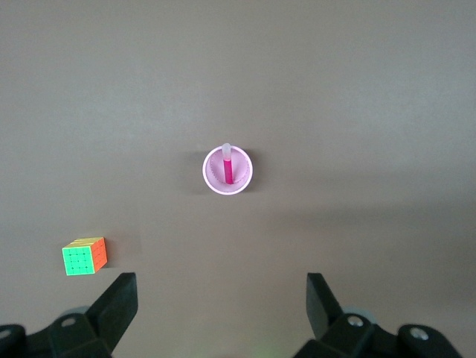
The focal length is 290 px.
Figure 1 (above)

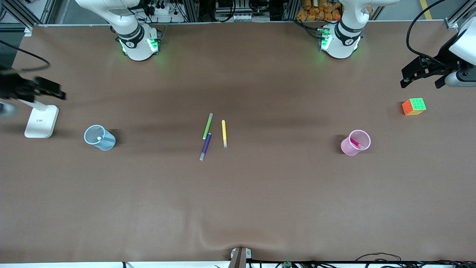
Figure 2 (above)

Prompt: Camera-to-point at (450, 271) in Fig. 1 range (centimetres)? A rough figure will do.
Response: around 65cm

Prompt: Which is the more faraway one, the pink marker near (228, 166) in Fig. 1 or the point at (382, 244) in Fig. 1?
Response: the point at (382, 244) in Fig. 1

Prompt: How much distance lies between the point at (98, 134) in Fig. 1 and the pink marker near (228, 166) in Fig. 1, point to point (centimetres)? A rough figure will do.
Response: around 29cm

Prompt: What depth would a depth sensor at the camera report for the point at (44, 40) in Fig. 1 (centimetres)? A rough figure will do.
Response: around 58cm

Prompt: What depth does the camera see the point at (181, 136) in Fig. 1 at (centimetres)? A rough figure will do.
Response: around 61cm

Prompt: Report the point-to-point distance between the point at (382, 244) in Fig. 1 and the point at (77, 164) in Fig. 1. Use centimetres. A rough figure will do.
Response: around 69cm

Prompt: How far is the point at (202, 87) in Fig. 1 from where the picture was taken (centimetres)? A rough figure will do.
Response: around 59cm

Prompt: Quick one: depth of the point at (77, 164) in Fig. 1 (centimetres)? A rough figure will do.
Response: around 61cm

